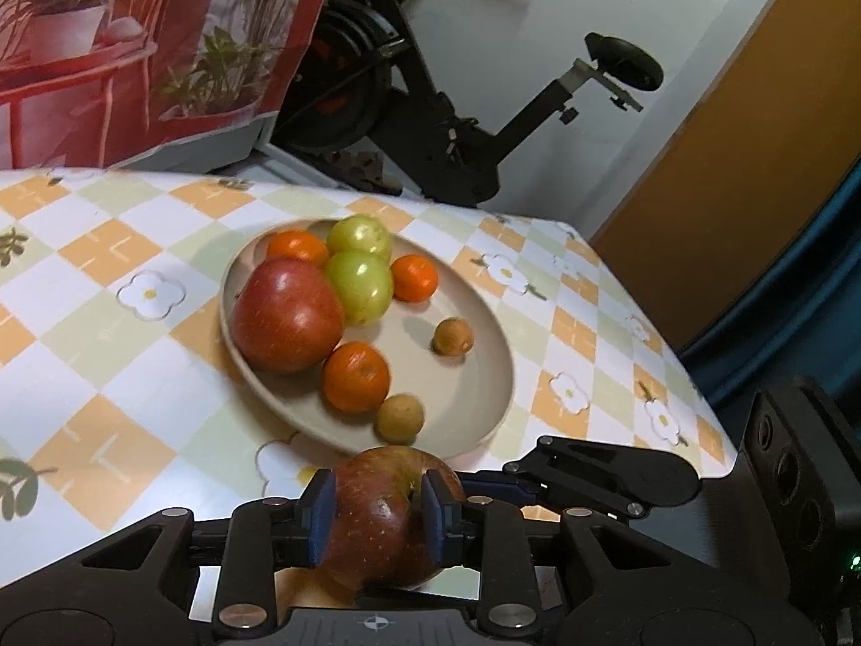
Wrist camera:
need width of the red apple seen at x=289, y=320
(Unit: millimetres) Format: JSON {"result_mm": 57}
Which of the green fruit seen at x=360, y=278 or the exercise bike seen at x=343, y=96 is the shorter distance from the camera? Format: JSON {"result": "green fruit"}
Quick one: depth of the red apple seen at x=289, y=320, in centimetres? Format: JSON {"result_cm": 21.6}
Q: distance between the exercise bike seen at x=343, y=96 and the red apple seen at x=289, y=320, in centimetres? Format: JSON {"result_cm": 117.2}
